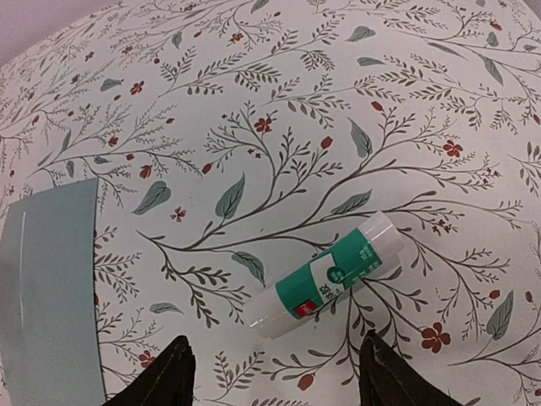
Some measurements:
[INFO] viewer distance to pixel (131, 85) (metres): 0.25
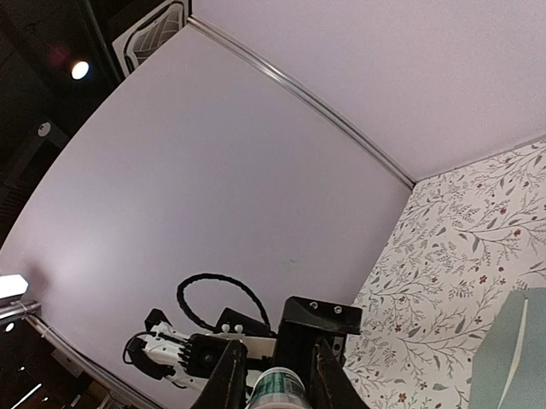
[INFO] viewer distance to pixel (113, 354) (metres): 0.64
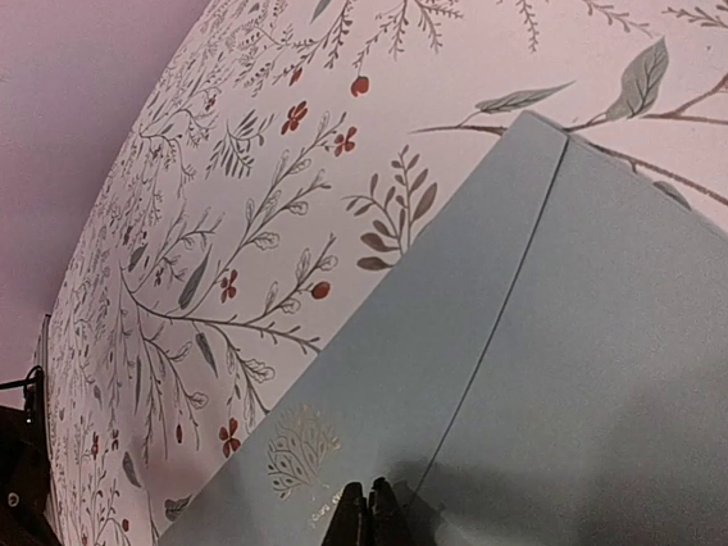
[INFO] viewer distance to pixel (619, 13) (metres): 0.09
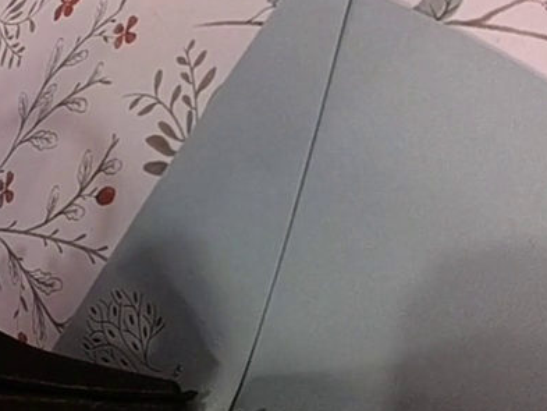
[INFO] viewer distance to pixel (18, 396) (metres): 0.08
